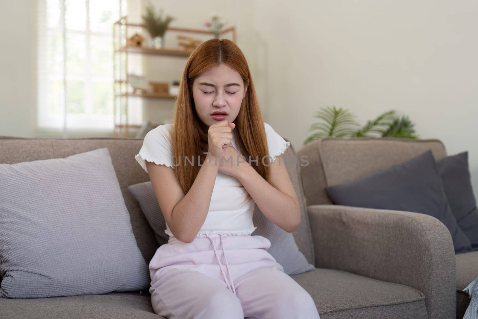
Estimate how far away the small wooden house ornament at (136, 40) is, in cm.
493.4
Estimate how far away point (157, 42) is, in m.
4.984
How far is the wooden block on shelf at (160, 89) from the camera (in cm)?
511.7
